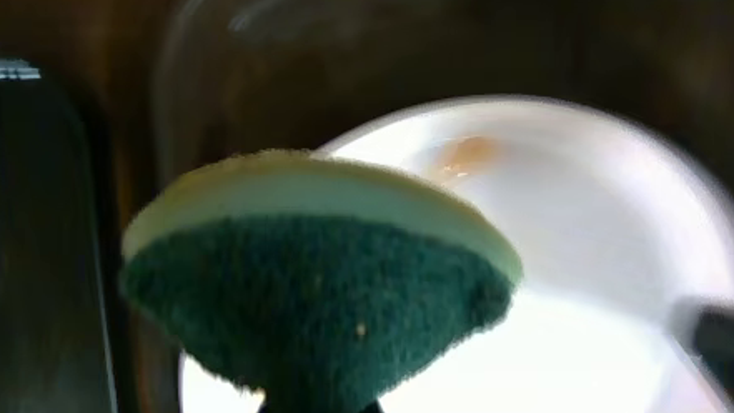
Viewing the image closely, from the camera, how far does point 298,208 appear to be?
0.072 m

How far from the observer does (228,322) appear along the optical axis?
0.076 meters

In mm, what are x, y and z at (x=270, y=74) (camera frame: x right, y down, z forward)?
(-30, -41, 167)

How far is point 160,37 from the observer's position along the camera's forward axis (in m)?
0.160

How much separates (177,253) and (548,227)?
0.149 m

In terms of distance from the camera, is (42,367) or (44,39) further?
(42,367)

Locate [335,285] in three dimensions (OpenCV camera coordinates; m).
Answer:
(-0.004, 0.011, 0.072)

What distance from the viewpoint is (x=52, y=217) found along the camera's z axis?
16.8 centimetres

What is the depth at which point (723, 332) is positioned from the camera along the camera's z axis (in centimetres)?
18.9

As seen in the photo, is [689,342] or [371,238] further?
[689,342]

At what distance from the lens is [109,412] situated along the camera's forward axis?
18.9 centimetres

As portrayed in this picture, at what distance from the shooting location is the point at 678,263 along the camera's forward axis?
20.4 cm

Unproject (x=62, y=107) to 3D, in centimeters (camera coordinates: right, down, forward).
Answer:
(-9.5, -3.1, 16.0)

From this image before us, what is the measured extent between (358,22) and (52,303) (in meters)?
0.138

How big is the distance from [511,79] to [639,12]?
0.149ft

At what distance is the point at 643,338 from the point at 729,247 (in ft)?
0.146

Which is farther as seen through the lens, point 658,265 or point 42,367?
point 658,265

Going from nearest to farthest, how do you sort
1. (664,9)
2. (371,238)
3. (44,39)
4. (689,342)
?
(371,238) → (44,39) → (664,9) → (689,342)

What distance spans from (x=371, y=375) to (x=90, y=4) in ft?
0.464

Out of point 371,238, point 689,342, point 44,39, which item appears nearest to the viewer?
point 371,238

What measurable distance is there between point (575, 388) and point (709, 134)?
0.104 metres

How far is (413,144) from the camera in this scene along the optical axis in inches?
6.94

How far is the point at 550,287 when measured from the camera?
201mm
